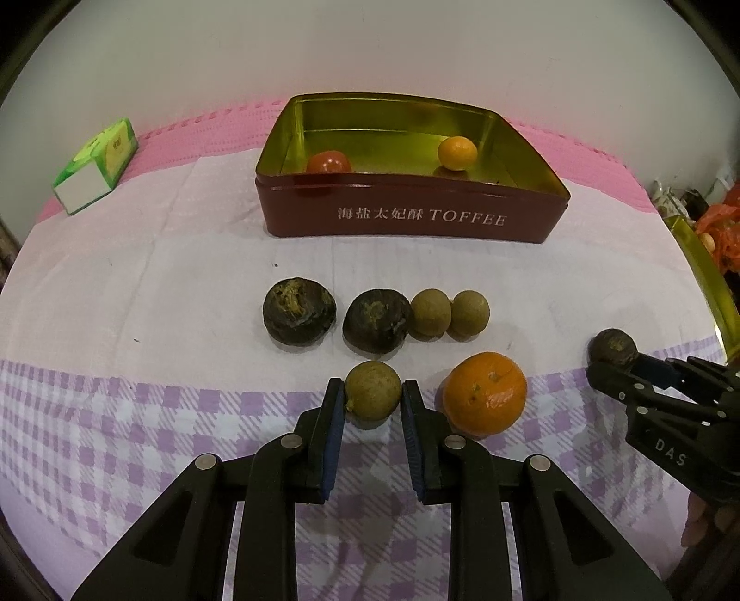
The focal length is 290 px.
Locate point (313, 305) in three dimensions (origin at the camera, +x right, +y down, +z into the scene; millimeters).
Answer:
(-29, -4, 139)

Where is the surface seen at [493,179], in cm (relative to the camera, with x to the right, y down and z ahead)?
(12.4, -13.5, 24.9)

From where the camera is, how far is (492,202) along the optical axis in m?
0.17

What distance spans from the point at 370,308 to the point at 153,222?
216 millimetres

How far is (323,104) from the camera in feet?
0.80

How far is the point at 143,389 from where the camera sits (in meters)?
0.13

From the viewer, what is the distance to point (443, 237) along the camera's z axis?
198 millimetres

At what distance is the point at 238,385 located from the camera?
0.447 feet

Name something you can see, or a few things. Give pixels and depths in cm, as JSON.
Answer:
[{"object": "small tan longan", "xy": [372, 393], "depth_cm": 10.9}, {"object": "toffee tin", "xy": [411, 217], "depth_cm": 18.1}, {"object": "orange", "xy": [485, 393], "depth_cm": 11.3}]

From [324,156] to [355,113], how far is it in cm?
16.3

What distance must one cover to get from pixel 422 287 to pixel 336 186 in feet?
0.27

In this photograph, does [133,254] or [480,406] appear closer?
[480,406]

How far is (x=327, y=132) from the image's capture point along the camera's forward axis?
0.888ft

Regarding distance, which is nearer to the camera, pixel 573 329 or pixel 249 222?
pixel 573 329

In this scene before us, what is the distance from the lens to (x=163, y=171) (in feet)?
0.76

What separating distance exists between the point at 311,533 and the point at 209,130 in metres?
0.43

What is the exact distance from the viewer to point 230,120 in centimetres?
28.9

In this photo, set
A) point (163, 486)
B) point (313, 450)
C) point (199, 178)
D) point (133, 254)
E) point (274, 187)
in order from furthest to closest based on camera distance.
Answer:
point (199, 178) → point (133, 254) → point (274, 187) → point (163, 486) → point (313, 450)
